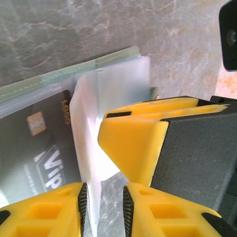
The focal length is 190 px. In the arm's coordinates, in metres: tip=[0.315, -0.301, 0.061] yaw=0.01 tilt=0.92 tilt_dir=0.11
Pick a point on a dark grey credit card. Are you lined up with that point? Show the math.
Dark grey credit card: at (21, 148)
Going straight down, the gripper lands at: (44, 158)
Error right in the picture ≈ -0.013 m
Error up in the picture ≈ 0.014 m
Picture right, in the arm's axes = (cos(yaw), sin(yaw)) = (cos(0.01), sin(0.01)) = (1.000, 0.010)
Picture up, in the arm's axes = (-sin(yaw), cos(yaw)) = (-0.010, 1.000)
Move = error right · picture right + error up · picture up = -0.013 · (1.000, 0.010) + 0.014 · (-0.010, 1.000) = (-0.013, 0.014) m
New position = tip + move = (0.315, -0.301) + (-0.013, 0.014) = (0.302, -0.287) m
Length of the move = √((-0.013)² + 0.014²) = 0.019 m
Lined up (within 0.02 m)? 0.019 < 0.02, so yes
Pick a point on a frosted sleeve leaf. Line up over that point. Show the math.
Frosted sleeve leaf: at (87, 124)
Going straight down, the gripper lands at: (44, 158)
Error right in the picture ≈ 0.034 m
Error up in the picture ≈ 0.014 m
Picture right, in the arm's axes = (cos(yaw), sin(yaw)) = (cos(0.01), sin(0.01)) = (1.000, 0.010)
Picture up, in the arm's axes = (-sin(yaw), cos(yaw)) = (-0.010, 1.000)
Move = error right · picture right + error up · picture up = 0.034 · (1.000, 0.010) + 0.014 · (-0.010, 1.000) = (0.034, 0.014) m
New position = tip + move = (0.315, -0.301) + (0.034, 0.014) = (0.349, -0.287) m
Length of the move = √(0.034² + 0.014²) = 0.037 m
Lined up before moving (within 0.02 m)? 0.037 ≥ 0.02, so no
